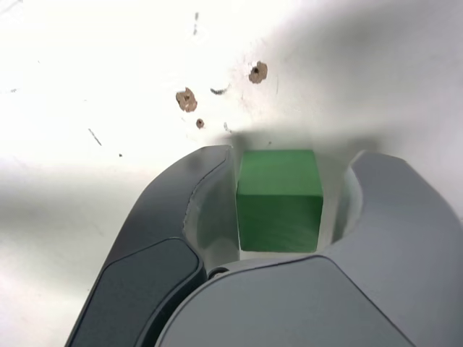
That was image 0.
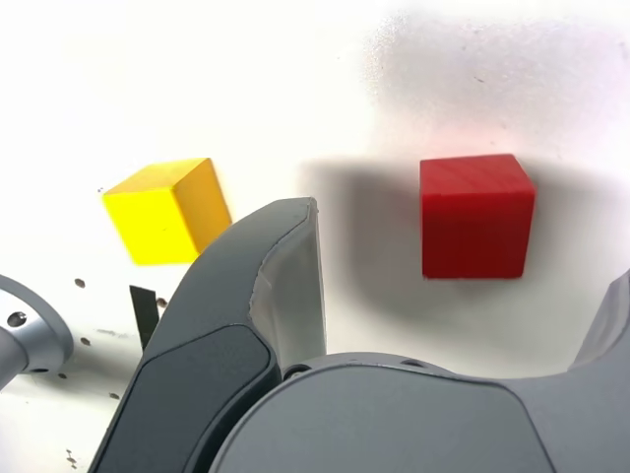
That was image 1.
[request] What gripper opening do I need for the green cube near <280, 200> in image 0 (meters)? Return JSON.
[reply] {"answer_m": 0.036}
